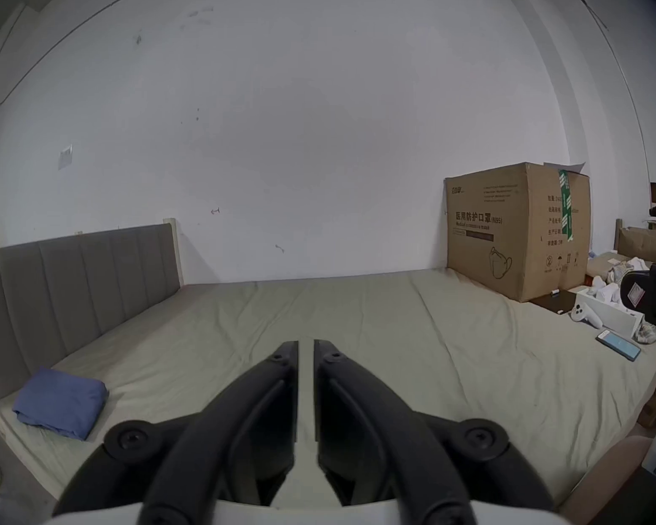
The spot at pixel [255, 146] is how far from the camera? 110.8 centimeters.
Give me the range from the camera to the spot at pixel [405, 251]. 127.3 centimeters.
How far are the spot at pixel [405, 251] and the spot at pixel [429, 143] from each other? 62.2 centimeters.
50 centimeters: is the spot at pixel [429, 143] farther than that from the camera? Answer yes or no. Yes.
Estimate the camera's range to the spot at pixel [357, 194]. 119.8 centimeters.
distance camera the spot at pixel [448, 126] 113.7 centimeters.
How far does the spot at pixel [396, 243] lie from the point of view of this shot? 126.2 centimeters.
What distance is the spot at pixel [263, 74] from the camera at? 101.7 centimeters.
